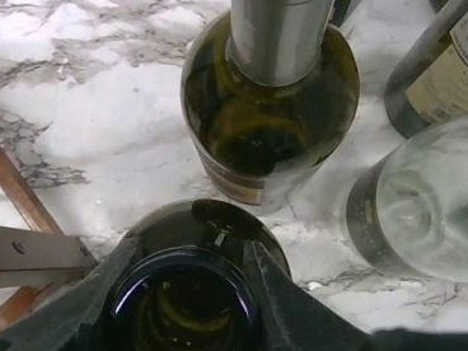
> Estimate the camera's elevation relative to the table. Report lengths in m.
0.380 meters
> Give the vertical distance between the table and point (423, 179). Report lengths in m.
0.157 meters
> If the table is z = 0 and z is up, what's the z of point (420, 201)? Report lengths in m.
0.150 meters
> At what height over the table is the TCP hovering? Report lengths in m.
0.230 meters
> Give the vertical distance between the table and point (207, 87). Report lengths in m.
0.201 meters
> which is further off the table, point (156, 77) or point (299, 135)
point (299, 135)
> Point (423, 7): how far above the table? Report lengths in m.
0.000 meters
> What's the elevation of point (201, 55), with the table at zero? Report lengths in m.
0.200 meters
